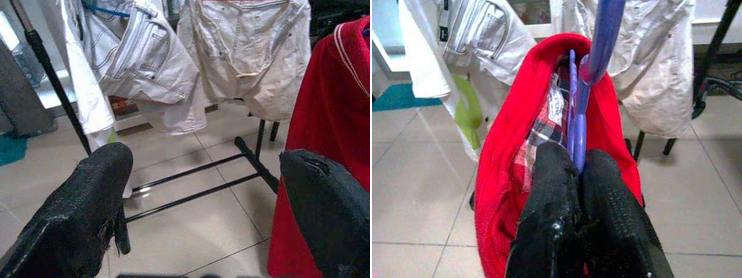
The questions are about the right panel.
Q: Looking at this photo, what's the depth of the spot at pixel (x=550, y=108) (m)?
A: Roughly 0.152 m
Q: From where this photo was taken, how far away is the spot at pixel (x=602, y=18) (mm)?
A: Roughly 59 mm
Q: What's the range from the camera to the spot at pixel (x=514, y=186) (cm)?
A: Roughly 12.7 cm
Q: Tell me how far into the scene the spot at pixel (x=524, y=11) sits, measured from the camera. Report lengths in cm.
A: Roughly 108.5 cm
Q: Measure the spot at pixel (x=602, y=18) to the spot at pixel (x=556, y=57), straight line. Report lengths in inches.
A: Roughly 4.3 in
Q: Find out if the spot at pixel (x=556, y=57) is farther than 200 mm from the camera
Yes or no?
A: No
